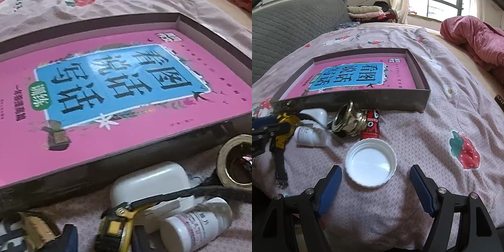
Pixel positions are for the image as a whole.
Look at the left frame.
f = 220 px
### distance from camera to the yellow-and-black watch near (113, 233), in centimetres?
Approximately 10.6cm.

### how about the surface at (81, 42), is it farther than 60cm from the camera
No

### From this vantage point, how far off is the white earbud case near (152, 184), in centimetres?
It's about 14.7cm away.

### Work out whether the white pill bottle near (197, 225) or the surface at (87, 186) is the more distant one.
The surface at (87, 186), I'd say.

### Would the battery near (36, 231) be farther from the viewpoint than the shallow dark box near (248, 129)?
No

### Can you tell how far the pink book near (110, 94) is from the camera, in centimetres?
21.5cm or so.

